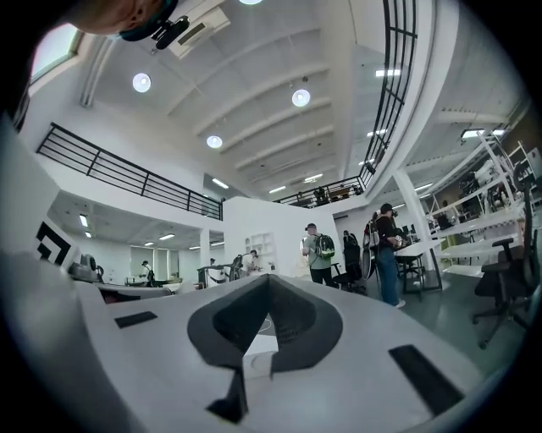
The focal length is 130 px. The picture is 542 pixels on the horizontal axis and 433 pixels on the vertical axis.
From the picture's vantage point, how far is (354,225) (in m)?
5.170

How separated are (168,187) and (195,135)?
288.5 centimetres

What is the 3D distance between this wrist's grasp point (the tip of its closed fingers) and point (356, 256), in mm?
3386

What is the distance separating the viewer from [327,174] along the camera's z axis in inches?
341.35

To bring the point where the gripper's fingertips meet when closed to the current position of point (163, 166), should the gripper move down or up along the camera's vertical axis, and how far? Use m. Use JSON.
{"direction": "up", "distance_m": 1.709}

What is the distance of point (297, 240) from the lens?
3998mm

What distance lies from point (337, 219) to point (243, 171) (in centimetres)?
598.3

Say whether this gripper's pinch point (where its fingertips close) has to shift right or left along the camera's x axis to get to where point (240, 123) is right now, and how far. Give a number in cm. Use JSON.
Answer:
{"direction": "left", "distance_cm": 136.5}

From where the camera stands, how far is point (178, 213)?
11.704 ft

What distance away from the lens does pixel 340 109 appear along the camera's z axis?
3.989m

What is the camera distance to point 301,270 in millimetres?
3630

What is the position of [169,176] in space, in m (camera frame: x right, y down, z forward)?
(-3.553, -1.322, 3.685)

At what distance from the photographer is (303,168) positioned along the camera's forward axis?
8018mm

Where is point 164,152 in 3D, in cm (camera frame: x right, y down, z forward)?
(-380.7, -219.5, 351.4)

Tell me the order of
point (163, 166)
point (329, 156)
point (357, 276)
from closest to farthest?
point (357, 276) < point (163, 166) < point (329, 156)

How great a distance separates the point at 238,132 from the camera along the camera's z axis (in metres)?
5.223

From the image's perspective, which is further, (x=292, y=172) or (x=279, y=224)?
(x=292, y=172)

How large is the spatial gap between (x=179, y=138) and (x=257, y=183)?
5609mm

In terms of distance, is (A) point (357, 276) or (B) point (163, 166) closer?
(A) point (357, 276)

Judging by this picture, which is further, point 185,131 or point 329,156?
point 329,156

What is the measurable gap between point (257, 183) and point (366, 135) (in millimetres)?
7419

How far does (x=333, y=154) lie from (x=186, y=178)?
7.854 metres

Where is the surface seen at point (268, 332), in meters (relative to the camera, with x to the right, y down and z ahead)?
(-0.048, 1.989, 1.688)

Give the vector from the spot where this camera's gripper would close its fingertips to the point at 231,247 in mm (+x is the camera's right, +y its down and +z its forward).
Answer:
(-1553, 1243, 4671)

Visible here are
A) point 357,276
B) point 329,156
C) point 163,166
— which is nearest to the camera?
point 357,276

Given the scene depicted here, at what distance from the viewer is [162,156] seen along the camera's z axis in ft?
11.259

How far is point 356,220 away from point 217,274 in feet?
19.419
